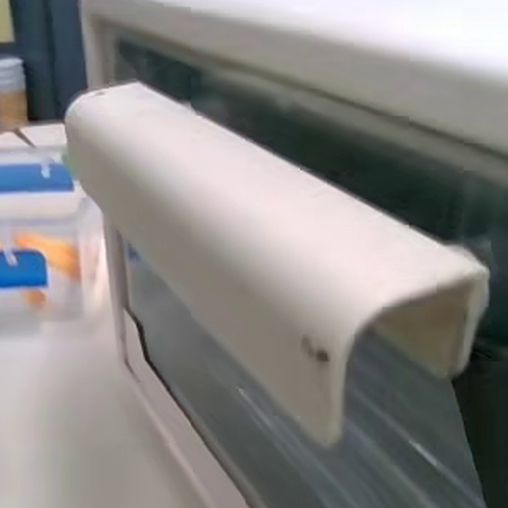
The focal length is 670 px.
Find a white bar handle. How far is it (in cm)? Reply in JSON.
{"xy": [259, 249], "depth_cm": 9.7}
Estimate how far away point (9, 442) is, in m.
0.316
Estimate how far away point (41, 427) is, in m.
0.324
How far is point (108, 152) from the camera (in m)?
0.154
